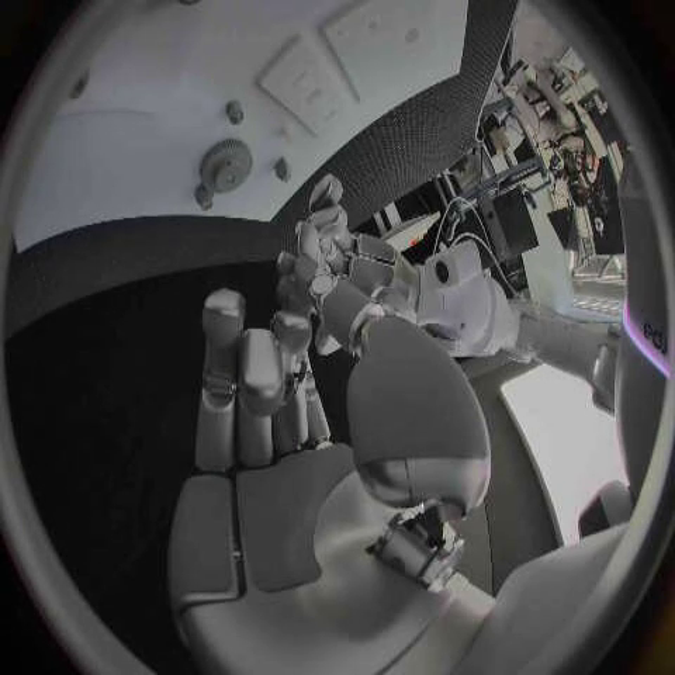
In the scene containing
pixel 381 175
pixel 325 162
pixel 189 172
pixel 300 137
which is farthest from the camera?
pixel 381 175

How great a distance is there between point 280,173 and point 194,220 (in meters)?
0.132

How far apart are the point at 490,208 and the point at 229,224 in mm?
1249

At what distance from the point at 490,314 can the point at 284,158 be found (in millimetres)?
334

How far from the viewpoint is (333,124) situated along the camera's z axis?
0.183m

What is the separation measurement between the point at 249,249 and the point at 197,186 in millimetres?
236

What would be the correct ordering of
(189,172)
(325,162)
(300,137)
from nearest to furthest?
(189,172), (300,137), (325,162)

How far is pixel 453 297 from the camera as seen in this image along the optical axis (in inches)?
8.57

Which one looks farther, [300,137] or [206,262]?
[206,262]

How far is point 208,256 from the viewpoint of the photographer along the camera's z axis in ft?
1.005

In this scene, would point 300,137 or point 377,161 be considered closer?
point 300,137

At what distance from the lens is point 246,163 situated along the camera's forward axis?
0.165 m

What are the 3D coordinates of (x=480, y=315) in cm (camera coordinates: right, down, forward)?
(20.6, -2.4, 21.5)

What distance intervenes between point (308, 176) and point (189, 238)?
0.207 meters

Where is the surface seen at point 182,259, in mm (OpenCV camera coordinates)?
(-259, -107, 253)

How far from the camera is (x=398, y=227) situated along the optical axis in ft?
3.729

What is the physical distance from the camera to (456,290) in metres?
0.214

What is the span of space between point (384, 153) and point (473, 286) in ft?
0.865

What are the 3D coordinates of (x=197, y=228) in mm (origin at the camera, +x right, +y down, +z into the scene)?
(-203, -131, 223)

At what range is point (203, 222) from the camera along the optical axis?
0.726 feet

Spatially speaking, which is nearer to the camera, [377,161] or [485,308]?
[485,308]

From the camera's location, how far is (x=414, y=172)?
41.1 cm

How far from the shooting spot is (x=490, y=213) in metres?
0.765
